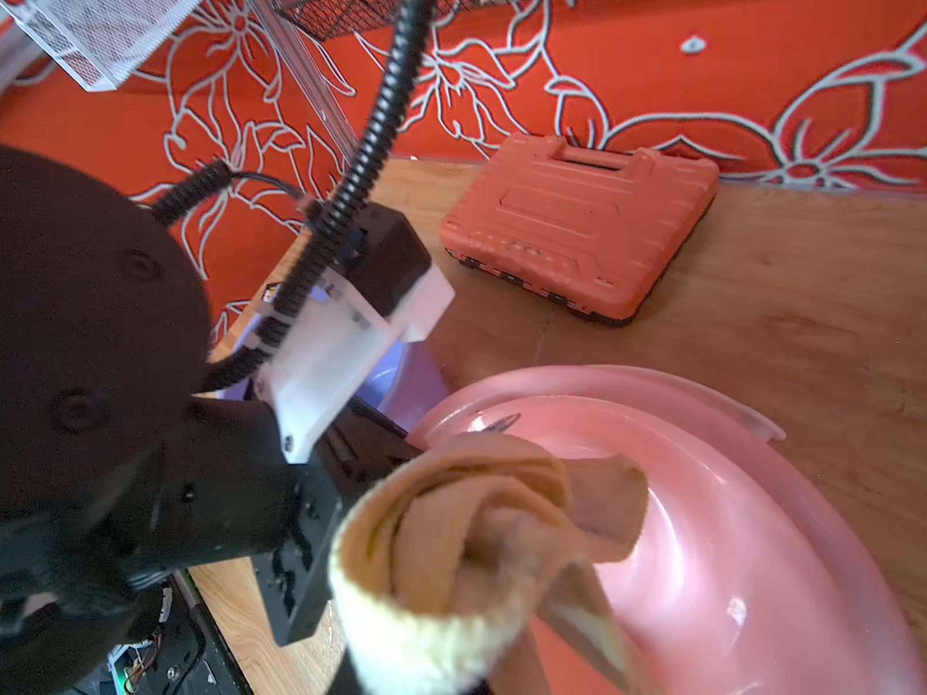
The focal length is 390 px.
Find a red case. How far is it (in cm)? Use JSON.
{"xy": [569, 220], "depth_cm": 45.1}
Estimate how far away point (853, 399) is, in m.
0.31
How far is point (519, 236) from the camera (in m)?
0.47
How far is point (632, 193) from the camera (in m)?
0.43
